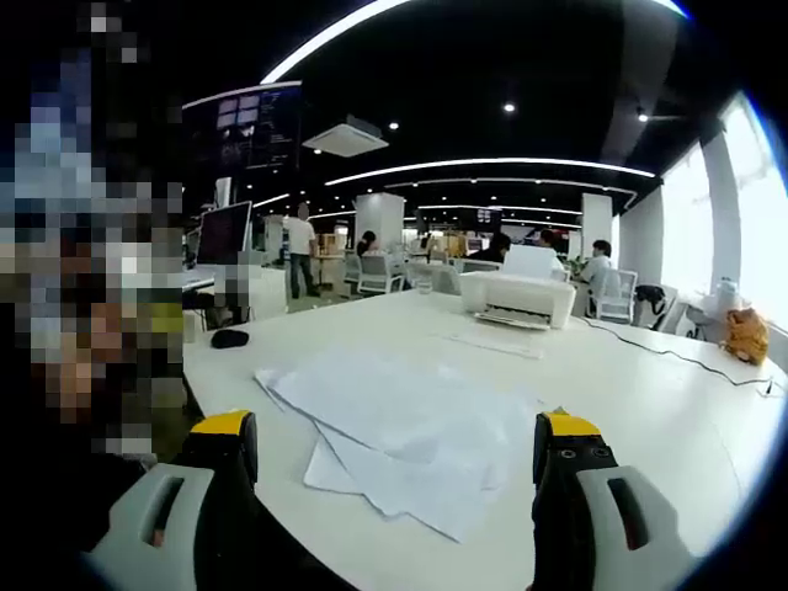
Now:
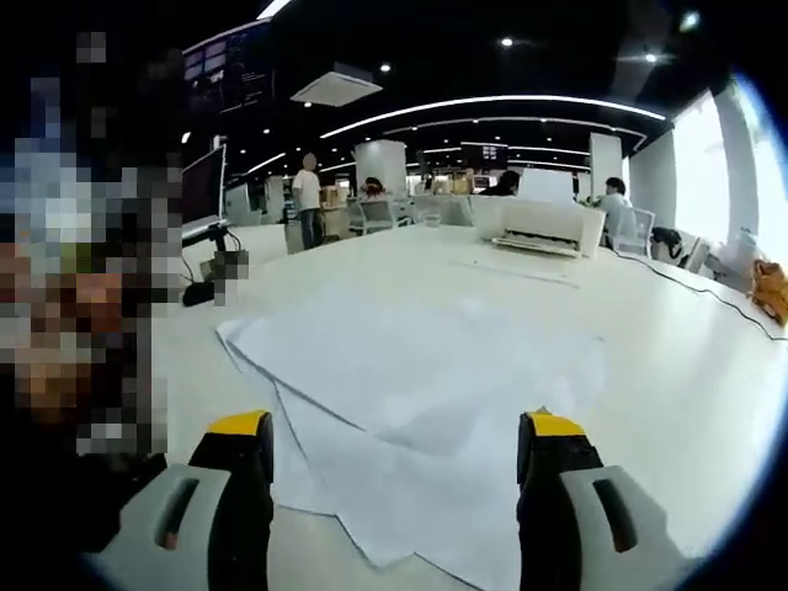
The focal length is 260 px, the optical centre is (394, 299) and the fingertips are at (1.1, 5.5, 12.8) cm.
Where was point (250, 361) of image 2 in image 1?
[289, 403]
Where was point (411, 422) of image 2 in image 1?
[403, 446]
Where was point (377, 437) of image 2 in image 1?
[386, 454]
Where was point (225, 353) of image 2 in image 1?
[266, 396]
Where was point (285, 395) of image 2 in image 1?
[324, 430]
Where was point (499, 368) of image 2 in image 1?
[462, 419]
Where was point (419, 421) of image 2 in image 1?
[408, 446]
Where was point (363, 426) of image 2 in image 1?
[374, 446]
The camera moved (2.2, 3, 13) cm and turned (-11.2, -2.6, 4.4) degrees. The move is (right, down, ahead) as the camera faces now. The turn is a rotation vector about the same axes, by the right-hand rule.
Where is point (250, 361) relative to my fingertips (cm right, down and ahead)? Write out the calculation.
Match in image 1: (289, 403)
Lens distortion: too large to triangulate
Depth ≈ 23.8 cm
Right of the camera ≈ -15.2 cm
Down from the camera ≈ 6.5 cm
Offset = (right, down, depth) − fingertips = (-15.2, 6.5, 23.8) − (1.1, 5.5, 12.8) = (-16.3, 1.0, 11.0) cm
Would the fingertips close on that exact spot? no
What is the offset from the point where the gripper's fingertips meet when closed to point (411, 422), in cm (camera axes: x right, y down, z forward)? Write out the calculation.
Match in image 1: (403, 446)
Lens distortion: too large to triangulate
Depth ≈ 16.4 cm
Right of the camera ≈ 1.2 cm
Down from the camera ≈ 8.5 cm
Offset = (right, down, depth) − fingertips = (1.2, 8.5, 16.4) − (1.1, 5.5, 12.8) = (0.1, 3.0, 3.6) cm
Would the fingertips close on that exact spot? no
